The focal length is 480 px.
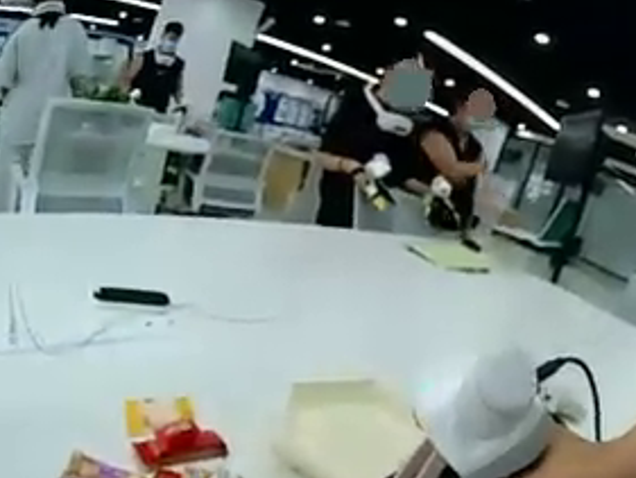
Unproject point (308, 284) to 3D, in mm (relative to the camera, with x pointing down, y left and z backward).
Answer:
(91, 18, -969)

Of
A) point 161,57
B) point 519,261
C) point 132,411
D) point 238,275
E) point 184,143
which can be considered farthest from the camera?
point 161,57

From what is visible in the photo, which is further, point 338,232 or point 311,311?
point 338,232

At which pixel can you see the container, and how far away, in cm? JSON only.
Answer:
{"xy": [347, 438], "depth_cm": 47.7}

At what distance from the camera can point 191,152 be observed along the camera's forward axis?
307.3cm

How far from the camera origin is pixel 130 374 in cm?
49.9

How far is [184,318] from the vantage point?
0.672 m

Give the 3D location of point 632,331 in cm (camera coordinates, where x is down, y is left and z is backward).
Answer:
(29.3, -111.3, -142.2)

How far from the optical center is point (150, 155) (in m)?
2.841

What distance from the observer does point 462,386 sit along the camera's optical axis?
0.780 feet

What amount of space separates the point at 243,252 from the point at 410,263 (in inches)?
21.23

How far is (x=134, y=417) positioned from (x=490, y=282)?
1286 millimetres

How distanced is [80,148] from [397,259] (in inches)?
48.90

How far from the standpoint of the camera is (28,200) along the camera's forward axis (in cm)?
158.6

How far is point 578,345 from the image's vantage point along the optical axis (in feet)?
3.474

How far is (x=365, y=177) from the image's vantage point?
1722mm

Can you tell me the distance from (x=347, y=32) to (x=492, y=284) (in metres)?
4.905

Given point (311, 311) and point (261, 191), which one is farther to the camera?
point (261, 191)
